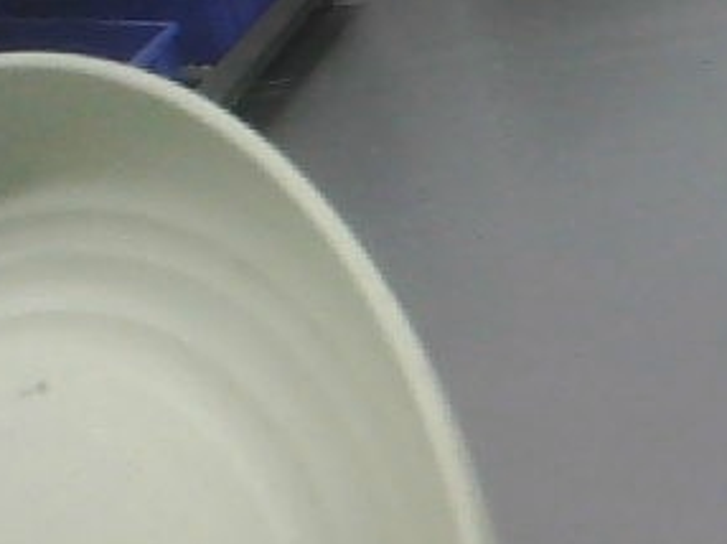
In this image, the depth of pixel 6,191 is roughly 0.20 m.
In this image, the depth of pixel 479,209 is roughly 2.33 m.
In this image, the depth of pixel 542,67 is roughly 2.81 m.
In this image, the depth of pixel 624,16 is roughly 2.88 m.
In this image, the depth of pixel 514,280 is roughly 2.08 m.
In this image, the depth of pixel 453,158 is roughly 2.57 m.
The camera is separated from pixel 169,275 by 0.18 m.
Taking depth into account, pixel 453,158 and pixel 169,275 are 2.41 m apart.
